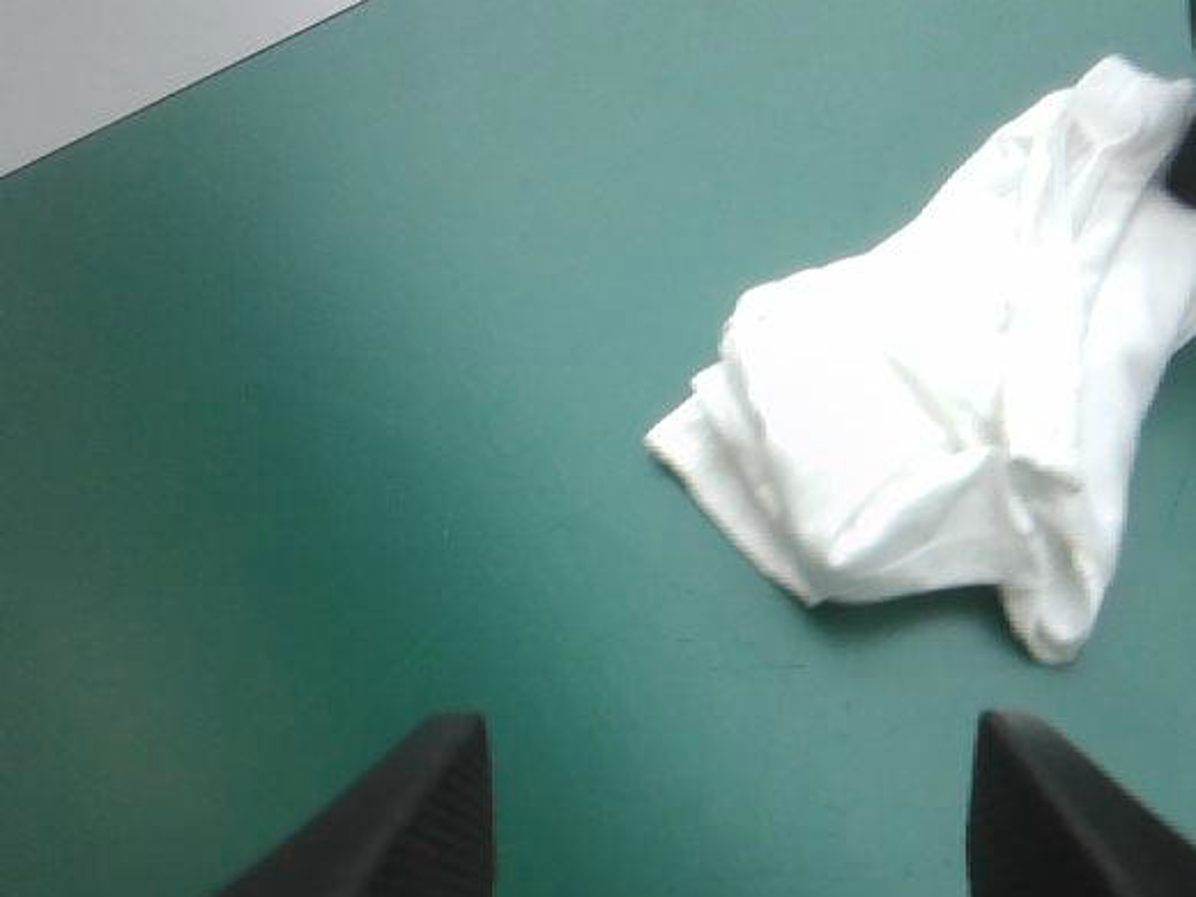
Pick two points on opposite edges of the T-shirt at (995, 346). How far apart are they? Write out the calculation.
Actual span ≈ 26.8 cm
Endpoints: (824, 600), (1178, 79)
Span in pixels = √((1178 - 824)² + (600 - 79)²) = 630 px
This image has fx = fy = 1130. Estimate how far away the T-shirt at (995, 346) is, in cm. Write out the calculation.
Distance = focal length × actual span / span in pixels = 1130 × 26.8 / 630 = 48.1 cm
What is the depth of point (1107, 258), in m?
0.478
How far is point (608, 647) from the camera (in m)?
0.455
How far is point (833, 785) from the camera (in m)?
0.425
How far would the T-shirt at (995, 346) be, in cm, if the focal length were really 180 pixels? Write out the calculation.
Distance = focal length × actual span / span in pixels = 180 × 26.8 / 630 = 7.7 cm
